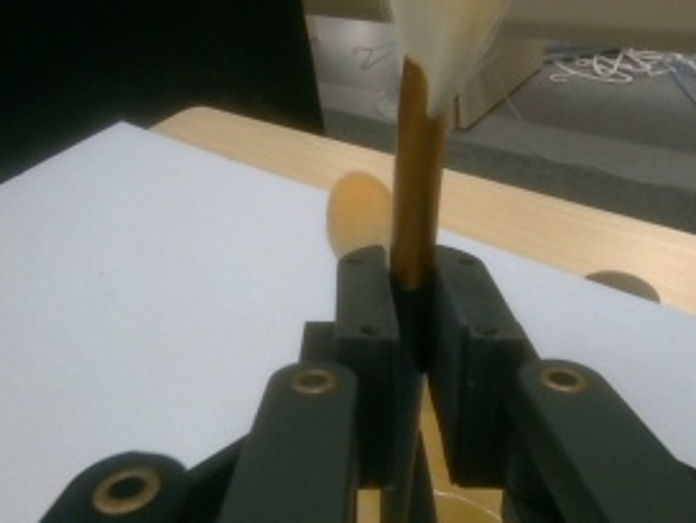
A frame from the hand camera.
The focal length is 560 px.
**Question:** The spot at pixel x=246, y=353 and the spot at pixel x=335, y=36: how much farther off is the second one? In centimetres, please. Number only.
**Answer:** 226.9

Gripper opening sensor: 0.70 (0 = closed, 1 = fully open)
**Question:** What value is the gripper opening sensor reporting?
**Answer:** The gripper opening sensor is reporting 0.70.

**Question:** Can you tell how far the spot at pixel x=70, y=417 is from the camera? In centimetres, please. Number only.
**Answer:** 31.5

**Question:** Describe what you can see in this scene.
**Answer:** A black gripper is holding an upright brush with pale bristles and a brown section below them. Behind it are a white sheet on a light wooden table and a rounded tan object. Beyond the table there is a grey floor with some white cord, and a large black area fills the upper left.

**Question:** Work out how far the spot at pixel x=169, y=343 is from the camera's viewpoint. In centimetres, please. Number only.
**Answer:** 34.7

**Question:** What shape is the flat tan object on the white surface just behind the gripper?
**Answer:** Oval, with rounded edges

**Question:** What is the range offset of the spot at pixel x=228, y=52 behind the brush at x=416, y=190? In centimetres, please. Number only.
**Answer:** 106.9

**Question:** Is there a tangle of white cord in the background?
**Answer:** Yes, a tangle of white cord is lying on the floor in the background.

